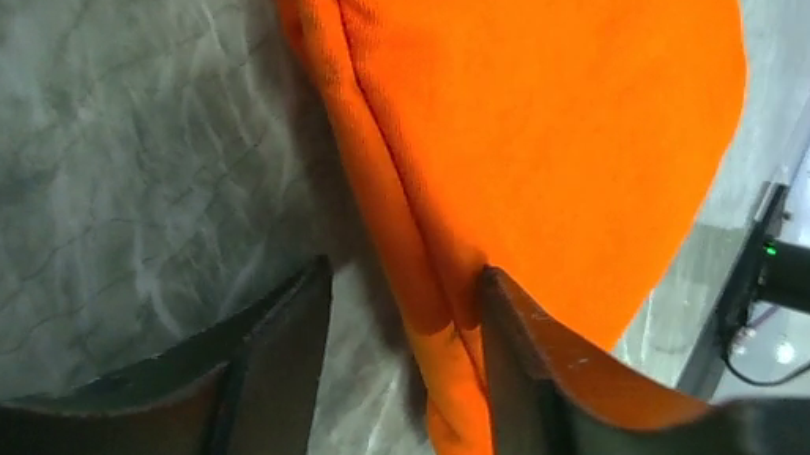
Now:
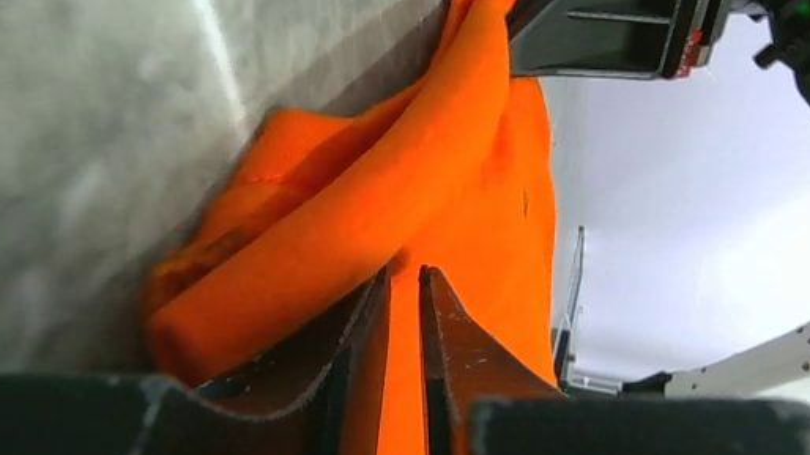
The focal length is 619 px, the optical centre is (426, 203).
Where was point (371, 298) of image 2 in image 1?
moved
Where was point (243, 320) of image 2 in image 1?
moved
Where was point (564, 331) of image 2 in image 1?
[780, 185]
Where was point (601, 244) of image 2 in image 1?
out of view
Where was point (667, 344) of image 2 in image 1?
out of view
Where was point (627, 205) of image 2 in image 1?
out of view
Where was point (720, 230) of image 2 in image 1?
out of view
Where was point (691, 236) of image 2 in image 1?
out of view
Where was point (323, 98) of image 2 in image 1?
out of view
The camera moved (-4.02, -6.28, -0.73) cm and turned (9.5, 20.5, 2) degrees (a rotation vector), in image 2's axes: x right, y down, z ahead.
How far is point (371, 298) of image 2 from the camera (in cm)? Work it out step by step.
Match in image 1: it moved, so can't triangulate
Depth by eye: about 11.7 cm
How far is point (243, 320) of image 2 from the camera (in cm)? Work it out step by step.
Match in image 1: it moved, so can't triangulate
Depth by eye: about 9.4 cm
